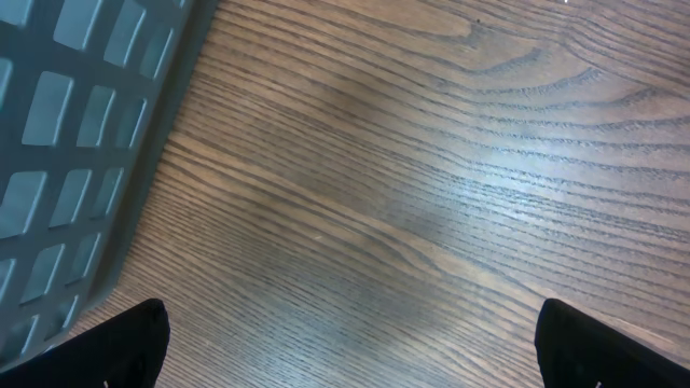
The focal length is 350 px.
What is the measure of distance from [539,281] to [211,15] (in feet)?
0.821

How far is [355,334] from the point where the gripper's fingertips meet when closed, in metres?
0.128

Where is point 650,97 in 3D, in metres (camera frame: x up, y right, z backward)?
(0.052, 0.163, -0.185)

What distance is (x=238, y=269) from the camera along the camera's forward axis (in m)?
0.221

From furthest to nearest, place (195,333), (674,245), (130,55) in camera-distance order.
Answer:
(195,333), (674,245), (130,55)

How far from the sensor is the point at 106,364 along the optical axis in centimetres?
7.2

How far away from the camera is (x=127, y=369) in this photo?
0.080m

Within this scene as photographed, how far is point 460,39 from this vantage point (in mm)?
197

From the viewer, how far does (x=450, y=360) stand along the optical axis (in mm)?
206

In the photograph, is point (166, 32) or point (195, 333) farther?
point (195, 333)

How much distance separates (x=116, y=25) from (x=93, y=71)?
0.068ft

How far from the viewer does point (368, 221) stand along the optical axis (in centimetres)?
20.9

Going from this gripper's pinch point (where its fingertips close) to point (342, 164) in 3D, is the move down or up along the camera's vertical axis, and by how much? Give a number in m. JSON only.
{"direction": "up", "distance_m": 0.052}

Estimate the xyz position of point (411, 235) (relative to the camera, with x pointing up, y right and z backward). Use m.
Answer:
(-0.024, 0.038, -0.206)

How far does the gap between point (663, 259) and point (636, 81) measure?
9.7 centimetres

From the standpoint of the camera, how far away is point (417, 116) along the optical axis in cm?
20.2

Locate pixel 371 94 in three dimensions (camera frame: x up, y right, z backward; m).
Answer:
(0.059, 0.015, -0.205)

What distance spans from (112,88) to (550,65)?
21.8 cm

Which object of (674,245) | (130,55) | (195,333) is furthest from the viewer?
(195,333)

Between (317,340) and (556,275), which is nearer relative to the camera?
(556,275)

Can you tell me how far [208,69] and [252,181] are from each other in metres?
0.075

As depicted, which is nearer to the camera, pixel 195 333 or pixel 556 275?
pixel 556 275

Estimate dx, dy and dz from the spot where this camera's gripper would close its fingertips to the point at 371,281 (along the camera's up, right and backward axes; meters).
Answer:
(-0.018, 0.016, -0.115)

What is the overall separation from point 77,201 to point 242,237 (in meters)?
0.089

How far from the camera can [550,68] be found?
191mm

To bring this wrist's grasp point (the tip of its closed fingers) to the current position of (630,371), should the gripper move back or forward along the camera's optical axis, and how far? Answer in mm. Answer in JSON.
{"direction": "back", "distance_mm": 34}

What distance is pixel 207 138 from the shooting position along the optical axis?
219mm
